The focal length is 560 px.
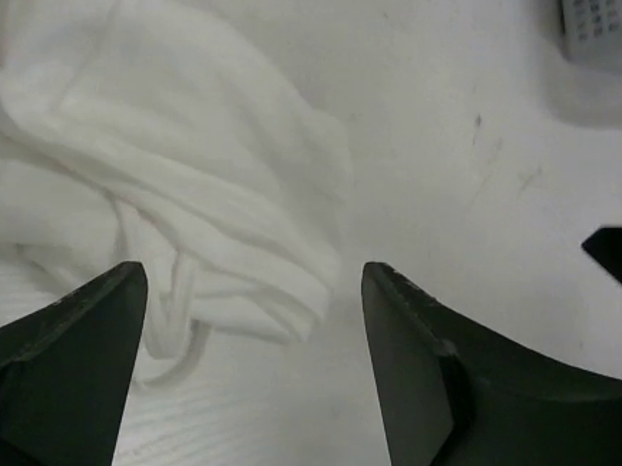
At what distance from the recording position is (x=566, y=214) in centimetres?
51.4

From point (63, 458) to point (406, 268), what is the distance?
0.911ft

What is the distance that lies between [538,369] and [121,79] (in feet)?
0.650

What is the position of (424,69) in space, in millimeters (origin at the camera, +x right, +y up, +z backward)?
(75, 108, -372)

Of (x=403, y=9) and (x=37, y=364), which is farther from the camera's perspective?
(x=403, y=9)

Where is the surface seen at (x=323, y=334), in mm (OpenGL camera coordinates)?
(6, -54, -299)

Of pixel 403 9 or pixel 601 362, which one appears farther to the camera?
pixel 601 362

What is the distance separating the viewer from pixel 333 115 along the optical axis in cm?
30.9

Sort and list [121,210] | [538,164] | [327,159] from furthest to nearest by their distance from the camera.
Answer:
[538,164] > [327,159] > [121,210]

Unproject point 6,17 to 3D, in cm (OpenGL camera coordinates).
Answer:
(-11.1, 7.8, -19.2)

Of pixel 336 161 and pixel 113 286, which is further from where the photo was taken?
pixel 336 161

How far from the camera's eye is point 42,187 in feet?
0.656

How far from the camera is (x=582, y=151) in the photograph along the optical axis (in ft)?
1.781

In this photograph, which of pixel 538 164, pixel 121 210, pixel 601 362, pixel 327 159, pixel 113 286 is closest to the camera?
pixel 113 286

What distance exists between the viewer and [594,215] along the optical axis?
55.4 centimetres

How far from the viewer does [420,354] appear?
96 millimetres

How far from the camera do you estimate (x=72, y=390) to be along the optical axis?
0.315 feet

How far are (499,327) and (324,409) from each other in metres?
0.184

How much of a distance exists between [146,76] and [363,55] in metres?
0.146

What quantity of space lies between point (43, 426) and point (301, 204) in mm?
215

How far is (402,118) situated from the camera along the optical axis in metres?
0.353

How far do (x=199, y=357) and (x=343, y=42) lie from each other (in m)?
0.191

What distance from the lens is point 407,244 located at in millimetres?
351
